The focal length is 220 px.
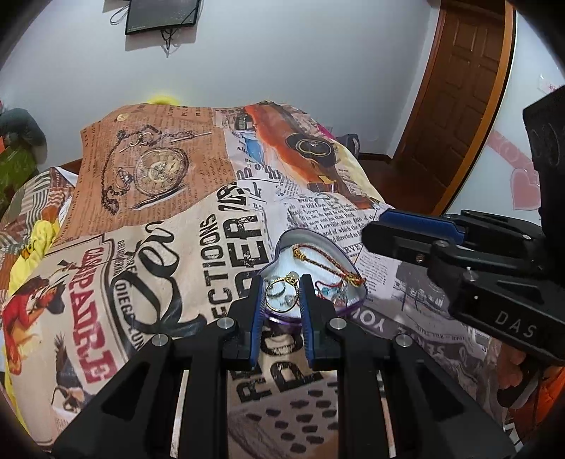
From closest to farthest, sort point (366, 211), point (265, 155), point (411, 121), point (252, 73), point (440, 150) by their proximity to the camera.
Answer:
point (366, 211) → point (265, 155) → point (252, 73) → point (440, 150) → point (411, 121)

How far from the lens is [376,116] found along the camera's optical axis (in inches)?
64.63

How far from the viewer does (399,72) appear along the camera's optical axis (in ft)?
4.353

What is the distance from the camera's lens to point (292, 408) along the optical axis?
0.115 metres

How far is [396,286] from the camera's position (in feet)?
0.713

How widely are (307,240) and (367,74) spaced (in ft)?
5.705

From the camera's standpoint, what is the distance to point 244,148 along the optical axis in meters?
0.486

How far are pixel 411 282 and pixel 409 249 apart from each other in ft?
0.548

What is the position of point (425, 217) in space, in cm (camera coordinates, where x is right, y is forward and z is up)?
(8.9, 11.4, 0.6)

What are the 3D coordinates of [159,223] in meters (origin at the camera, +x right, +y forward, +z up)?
(-0.214, 0.332, 0.008)

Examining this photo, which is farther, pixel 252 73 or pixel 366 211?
pixel 252 73

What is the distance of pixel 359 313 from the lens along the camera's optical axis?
0.192 m

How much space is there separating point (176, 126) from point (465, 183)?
1297mm

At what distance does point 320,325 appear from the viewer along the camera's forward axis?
8.0cm

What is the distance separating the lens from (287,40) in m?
0.963

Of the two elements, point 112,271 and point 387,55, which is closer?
point 112,271

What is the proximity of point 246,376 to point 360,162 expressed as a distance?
2070mm

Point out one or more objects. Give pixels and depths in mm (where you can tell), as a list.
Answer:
- red-and-gold cord bracelet [325,263]
- newspaper-print bedspread [159,247]: 228 mm
- purple heart-shaped tin [348,307]: 167 mm
